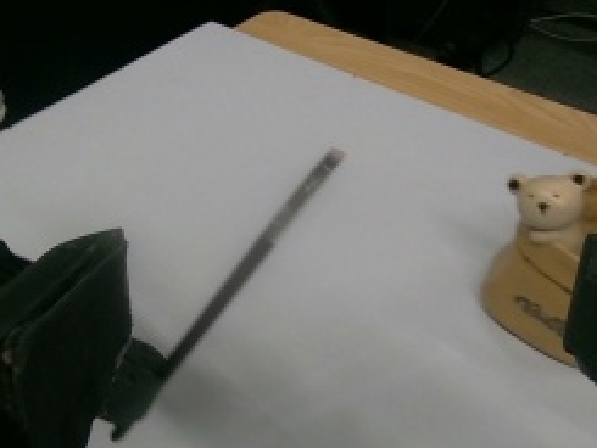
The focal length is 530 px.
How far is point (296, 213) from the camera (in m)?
0.376
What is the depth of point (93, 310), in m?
0.079
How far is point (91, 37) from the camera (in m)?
1.085
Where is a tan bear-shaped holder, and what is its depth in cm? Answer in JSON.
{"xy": [529, 278], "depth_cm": 26.5}
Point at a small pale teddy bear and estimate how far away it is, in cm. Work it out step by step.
Location: (551, 193)
Opposite edges: (549, 176), (549, 242)
Span in the image = 242 - 176 = 66 px
Actual span ~ 3.1 cm
Distance from the camera = focal length * actual span / span in the image = 530 * 3.1 / 66 = 24.9 cm
